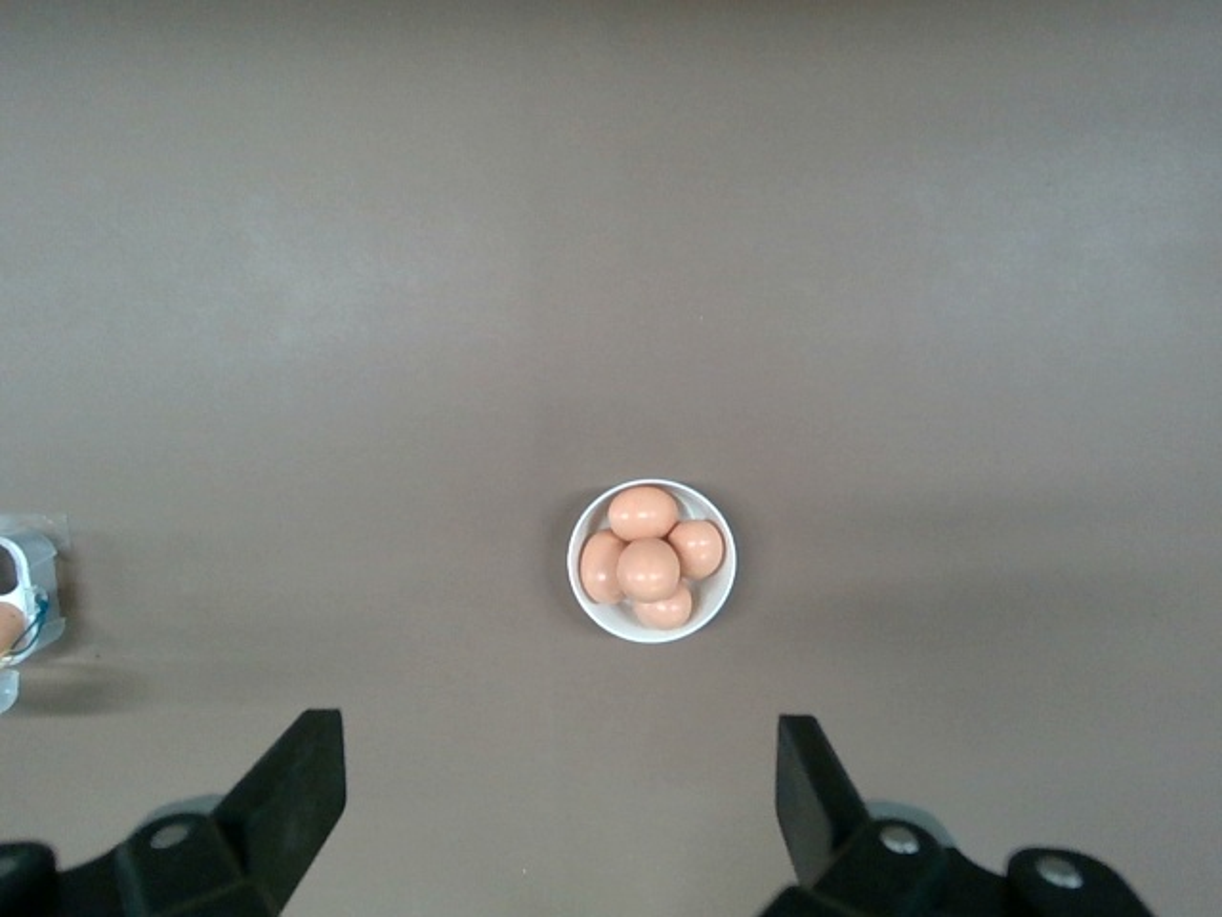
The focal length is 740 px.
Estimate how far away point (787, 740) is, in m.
0.14
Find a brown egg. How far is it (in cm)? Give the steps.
Pixel: (642, 511)
Endpoints: (610, 515), (676, 509)
Size in the image = √((676 − 610)² + (515 − 509)²) = 66 px
True size ≈ 4.8 cm
Distance from the camera = focal length × true size / size in the image = 740 × 4.8 / 66 = 53.8 cm
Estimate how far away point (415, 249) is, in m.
0.54
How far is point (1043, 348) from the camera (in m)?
0.54
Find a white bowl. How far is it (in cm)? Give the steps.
Pixel: (711, 591)
Endpoints: (568, 561), (736, 561)
Size in the image = 736 − 568 = 168 px
True size ≈ 12.0 cm
Distance from the camera = focal length × true size / size in the image = 740 × 12.0 / 168 = 52.9 cm
